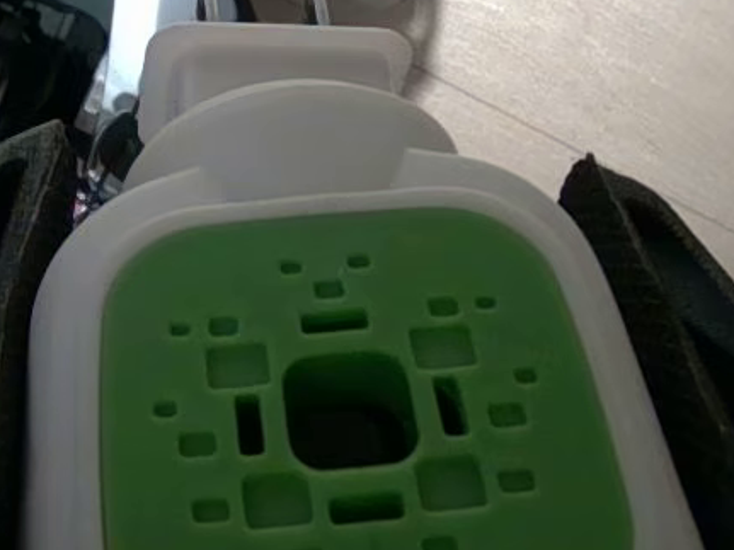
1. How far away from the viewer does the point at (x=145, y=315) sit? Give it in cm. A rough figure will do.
8 cm
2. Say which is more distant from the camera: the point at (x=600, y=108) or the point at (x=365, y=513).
the point at (x=600, y=108)
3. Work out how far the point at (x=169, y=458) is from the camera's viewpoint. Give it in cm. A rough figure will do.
8 cm
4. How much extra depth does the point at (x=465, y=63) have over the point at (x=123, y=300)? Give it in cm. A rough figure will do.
95 cm
